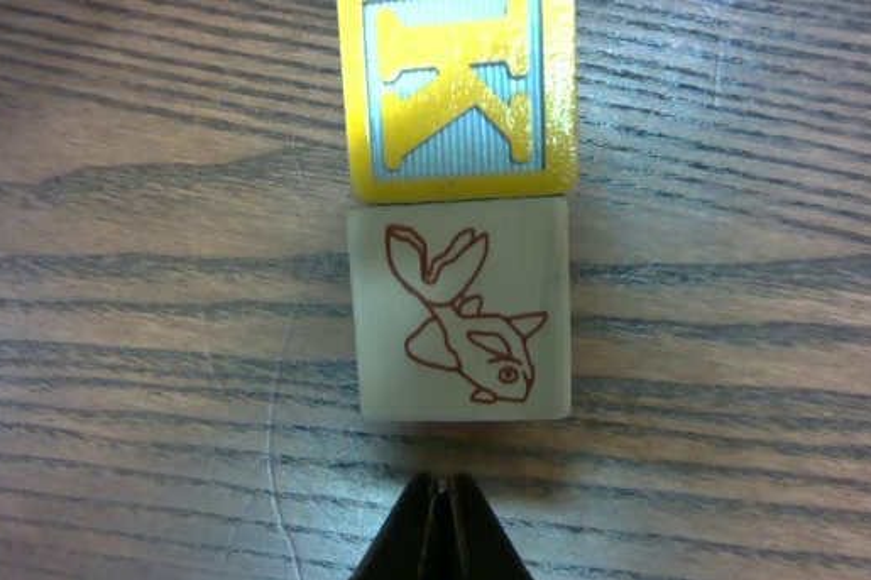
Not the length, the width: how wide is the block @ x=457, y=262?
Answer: Roughly 2.9 centimeters
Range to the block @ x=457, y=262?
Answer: Roughly 7.3 centimeters
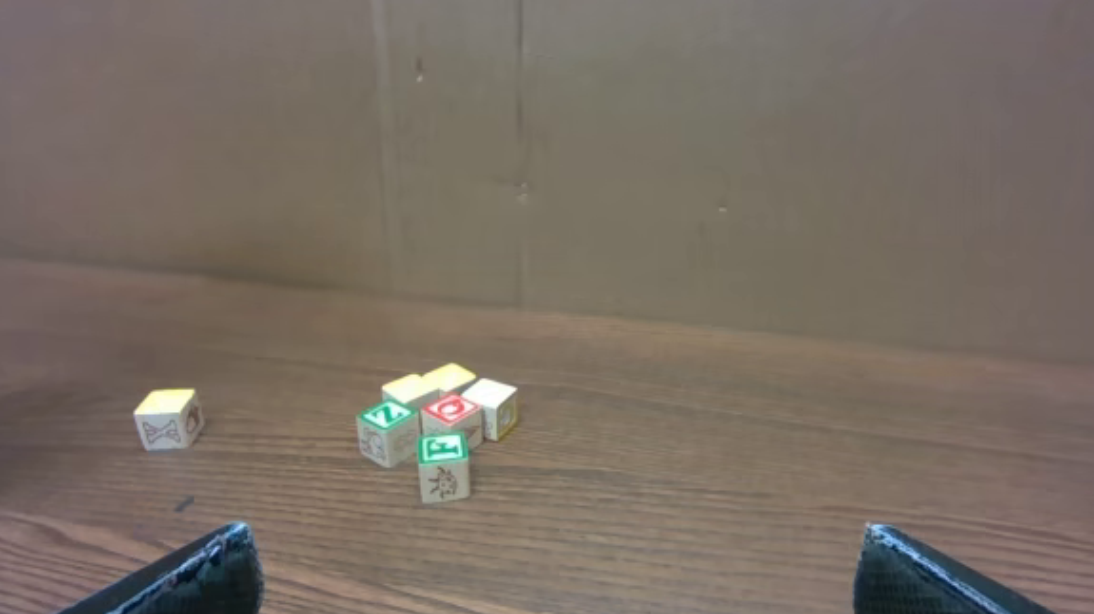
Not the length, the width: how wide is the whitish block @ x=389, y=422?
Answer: Roughly 4.0 centimeters
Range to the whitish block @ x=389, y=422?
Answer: Roughly 40.5 centimeters
